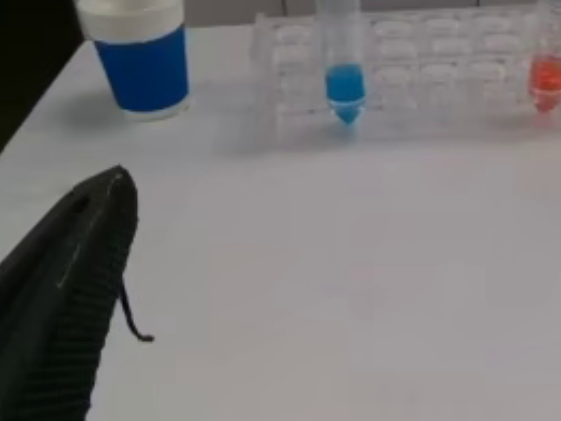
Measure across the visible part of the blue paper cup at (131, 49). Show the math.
Actual span ≈ 6.4 cm
Opposite edges: (97, 51), (183, 47)
Span in pixels = √((183 − 97)² + (51 − 47)²) = 86 px
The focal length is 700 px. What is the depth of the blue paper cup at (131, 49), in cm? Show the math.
Distance = focal length × actual span ÷ span in pixels = 700 × 6.4 ÷ 86 = 52.1 cm
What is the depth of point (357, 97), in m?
0.493
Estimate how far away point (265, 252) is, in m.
0.417
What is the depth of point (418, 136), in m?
0.510
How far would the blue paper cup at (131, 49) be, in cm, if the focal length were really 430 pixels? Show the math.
Distance = focal length × actual span ÷ span in pixels = 430 × 6.4 ÷ 86 = 32.0 cm
